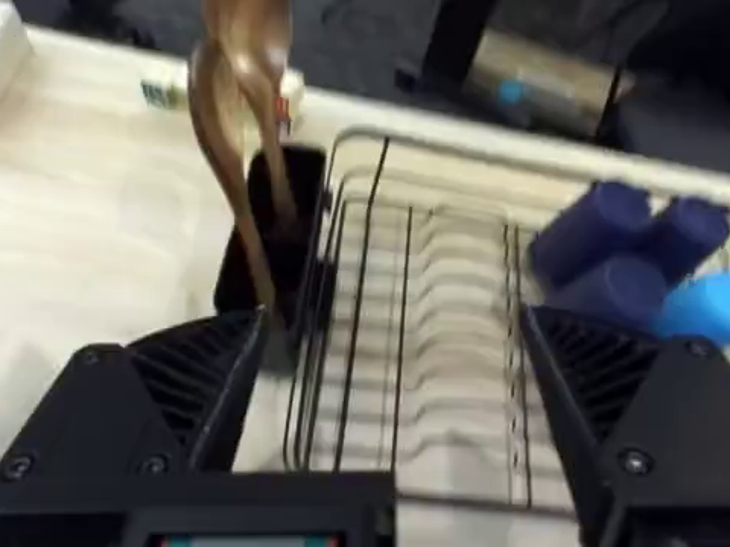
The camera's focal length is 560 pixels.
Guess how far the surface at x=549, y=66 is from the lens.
roughly 187.4 cm
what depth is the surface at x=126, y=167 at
roughly 53.0 cm
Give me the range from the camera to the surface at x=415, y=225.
roughly 55.6 cm
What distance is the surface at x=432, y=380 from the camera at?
roughly 47.9 cm
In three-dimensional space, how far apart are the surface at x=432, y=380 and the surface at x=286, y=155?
roughly 22.4 cm
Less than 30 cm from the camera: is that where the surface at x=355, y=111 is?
no
